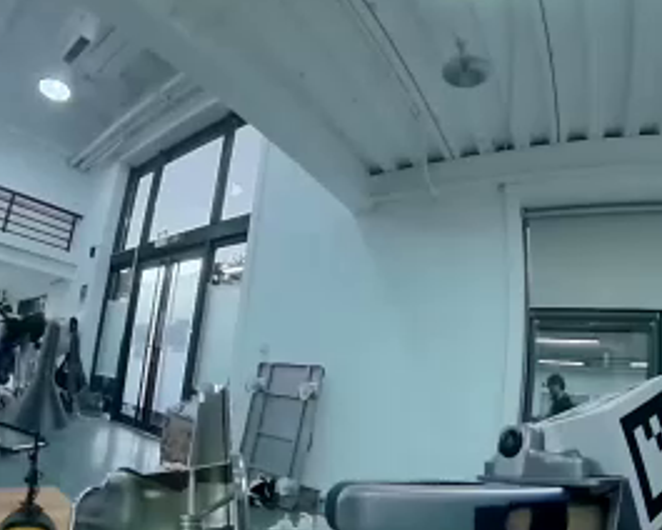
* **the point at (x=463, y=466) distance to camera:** 2.14 m
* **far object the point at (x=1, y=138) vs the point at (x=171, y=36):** The point at (x=1, y=138)
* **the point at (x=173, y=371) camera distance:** 3.99 m
